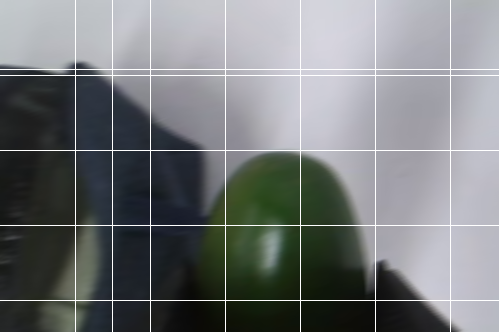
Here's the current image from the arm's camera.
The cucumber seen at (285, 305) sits 19 millimeters from the gripper's fingertips.
